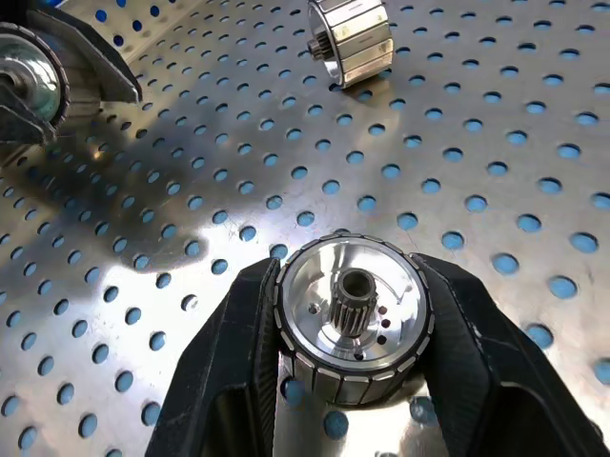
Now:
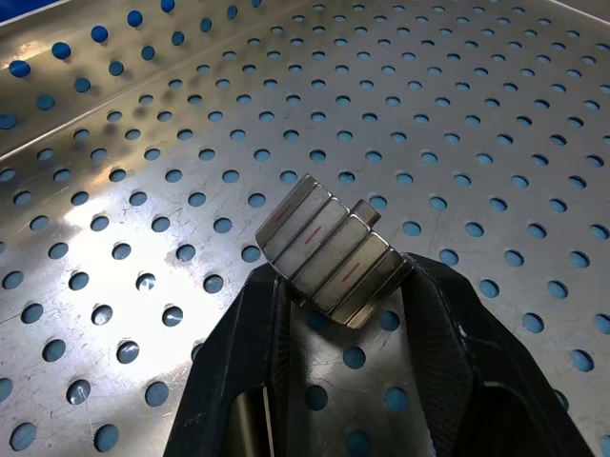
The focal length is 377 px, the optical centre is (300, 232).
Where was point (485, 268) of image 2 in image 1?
[412, 16]
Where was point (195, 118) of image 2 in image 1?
[216, 19]
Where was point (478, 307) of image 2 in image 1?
on the gripper
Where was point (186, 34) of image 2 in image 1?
out of view
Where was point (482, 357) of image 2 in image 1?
on the gripper
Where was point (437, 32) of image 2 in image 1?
out of view
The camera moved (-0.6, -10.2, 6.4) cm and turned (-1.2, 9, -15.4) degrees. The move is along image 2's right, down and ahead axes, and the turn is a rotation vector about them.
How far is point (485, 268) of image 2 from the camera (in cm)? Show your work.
In image 1: (412, 16)
Lens distortion: small
Without the rotation = (412, 16) rotated by (1.2, -9, 15.4) degrees = (403, 44)
Disparity in y = 44 - 268 = -224 px
Pixels from centre = 44 - 232 = -188 px
Depth = (focal length * move down - pixels from centre * move ahead) / disparity = (377 * (-10.2) - (-188) * 6.4) / (-224) = (-3845.4 - (-1203.2)) / (-224) = -2642.2 / (-224) = 11.8 cm
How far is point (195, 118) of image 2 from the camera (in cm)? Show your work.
In image 1: (216, 19)
Lens distortion: small
Without the rotation = (216, 19) rotated by (1.2, -9, 15.4) degrees = (216, -23)
Disparity in y = -23 - 118 = -141 px
Pixels from centre = -23 - 232 = -255 px
Depth = (focal length * move down - pixels from centre * move ahead) / disparity = (377 * (-10.2) - (-255) * 6.4) / (-141) = (-3845.4 - (-1632)) / (-141) = -2213.4 / (-141) = 15.7 cm
